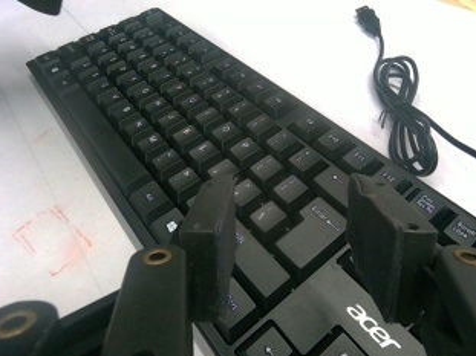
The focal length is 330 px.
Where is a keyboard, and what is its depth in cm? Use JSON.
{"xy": [176, 118], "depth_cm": 20.9}
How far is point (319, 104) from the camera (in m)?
0.24
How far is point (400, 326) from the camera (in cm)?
12.9
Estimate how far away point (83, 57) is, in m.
0.27
